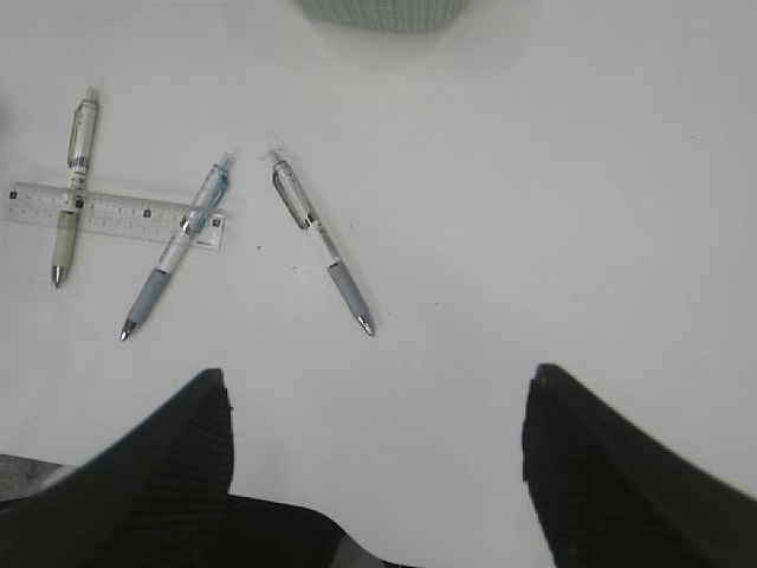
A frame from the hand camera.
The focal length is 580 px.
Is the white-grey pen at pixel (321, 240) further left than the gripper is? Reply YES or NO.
YES
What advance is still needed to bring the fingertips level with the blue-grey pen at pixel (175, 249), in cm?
28.1cm more.
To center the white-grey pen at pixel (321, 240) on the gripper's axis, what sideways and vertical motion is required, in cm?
It's 3.3cm left and 8.0cm down.
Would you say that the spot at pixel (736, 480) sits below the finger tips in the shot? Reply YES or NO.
YES.
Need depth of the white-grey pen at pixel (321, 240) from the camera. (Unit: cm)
Approximately 40.2cm.
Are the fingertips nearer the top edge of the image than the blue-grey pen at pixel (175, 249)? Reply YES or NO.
NO.
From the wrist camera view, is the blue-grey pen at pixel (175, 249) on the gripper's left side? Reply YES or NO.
YES
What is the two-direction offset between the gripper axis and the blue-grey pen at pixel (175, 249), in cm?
Move the gripper 13.5cm left and 8.8cm down.
